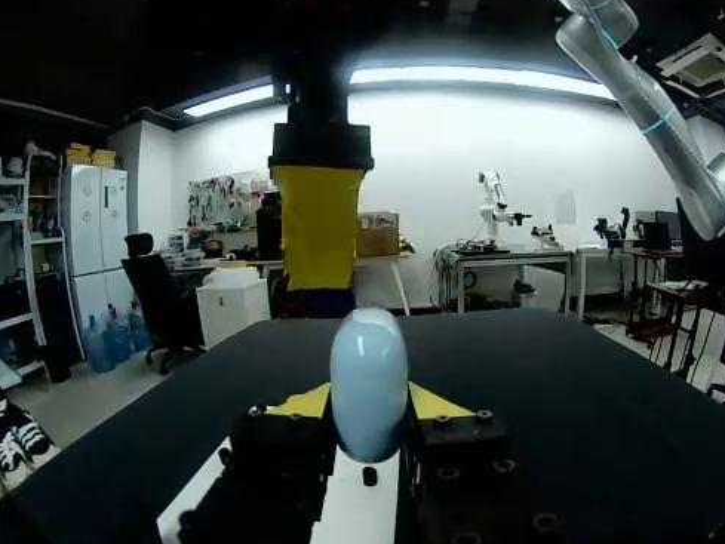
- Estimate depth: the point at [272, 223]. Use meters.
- 2.68 meters
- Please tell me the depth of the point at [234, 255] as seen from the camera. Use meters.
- 3.08 meters
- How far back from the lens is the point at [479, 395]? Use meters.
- 0.32 meters
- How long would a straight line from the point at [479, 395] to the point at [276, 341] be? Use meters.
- 0.37 meters
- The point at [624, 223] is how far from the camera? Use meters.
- 2.21 meters
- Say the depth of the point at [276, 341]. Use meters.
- 0.55 meters
